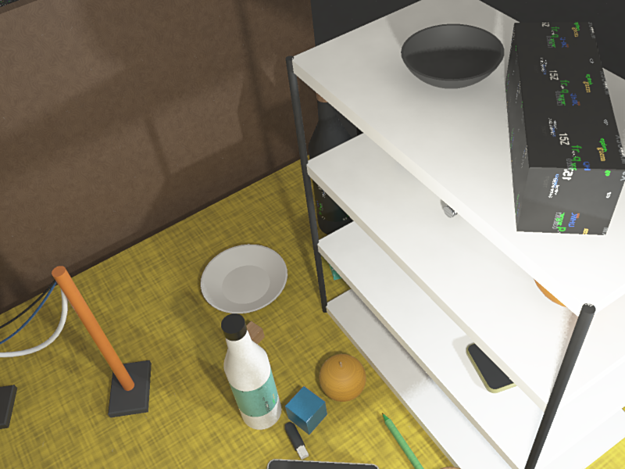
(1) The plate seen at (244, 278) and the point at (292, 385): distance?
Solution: 23.0 cm
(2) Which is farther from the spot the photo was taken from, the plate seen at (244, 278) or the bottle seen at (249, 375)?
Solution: The plate
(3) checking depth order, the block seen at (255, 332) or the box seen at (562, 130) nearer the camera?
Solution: The box
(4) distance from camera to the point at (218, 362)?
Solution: 104.3 cm
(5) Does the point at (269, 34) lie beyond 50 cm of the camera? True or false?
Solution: True
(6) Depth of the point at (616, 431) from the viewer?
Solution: 89.0 cm
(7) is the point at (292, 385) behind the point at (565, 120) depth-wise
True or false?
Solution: True
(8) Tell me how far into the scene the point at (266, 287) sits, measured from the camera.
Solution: 113.0 cm
